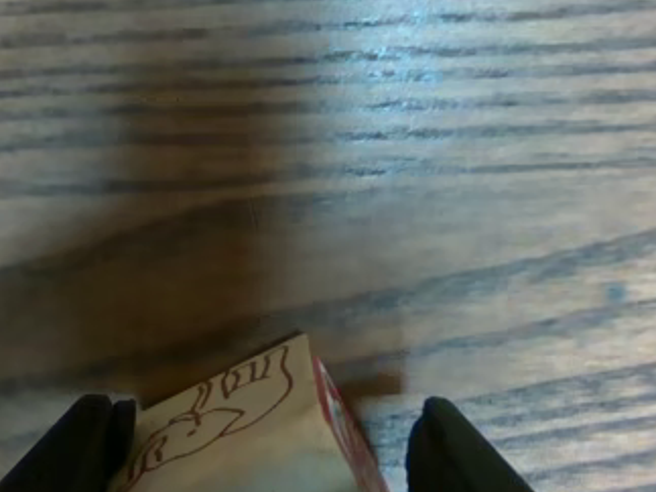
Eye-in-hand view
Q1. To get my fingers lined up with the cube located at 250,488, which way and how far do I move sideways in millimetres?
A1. 1 to the right

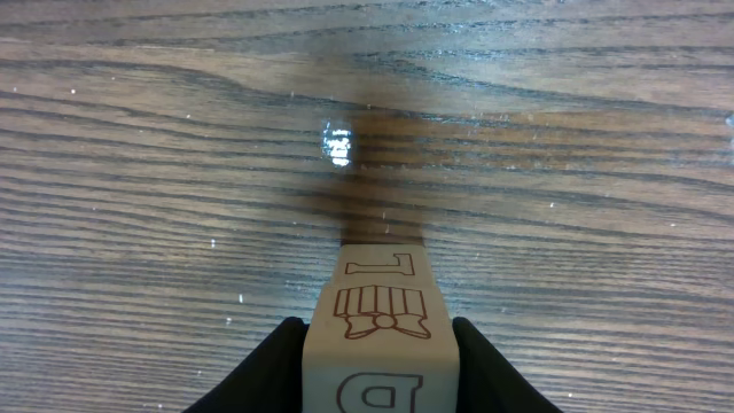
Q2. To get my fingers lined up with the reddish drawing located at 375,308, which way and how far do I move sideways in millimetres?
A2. 3 to the right

